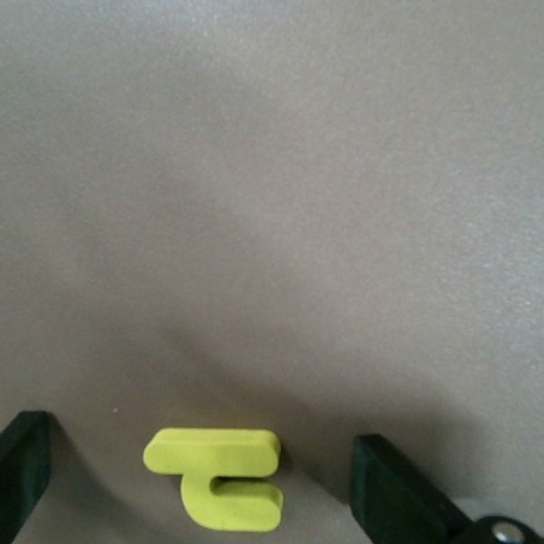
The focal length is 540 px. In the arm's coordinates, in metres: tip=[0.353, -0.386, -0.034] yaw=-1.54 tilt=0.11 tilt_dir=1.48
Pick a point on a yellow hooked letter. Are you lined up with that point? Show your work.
Yellow hooked letter: pixel (216, 478)
Going straight down, the gripper lands at: (207, 442)
Gap right in the image: about 0.007 m
Gap up in the image: about 0.005 m, after correcting for the viewing angle (in raw pixels, the point is below the landing spot)
Image right, in the arm's axes = (cos(yaw), sin(yaw)) = (cos(-1.54), sin(-1.54)) = (0.031, -1.000)
Image up, in the arm's axes = (-sin(yaw), cos(yaw)) = (1.000, 0.031)
Move = gap right * image right + gap up * image up = 0.007 * (0.031, -1.000) + 0.005 * (1.000, 0.031) = (0.005, -0.007) m
Target = tip + move = (0.353, -0.386) + (0.005, -0.007) = (0.358, -0.393) m
Length of the move = sqrt(0.005^2 + (-0.007)^2) = 0.009 m
Lined up (within 0.02 m)? 0.009 < 0.02, so yes
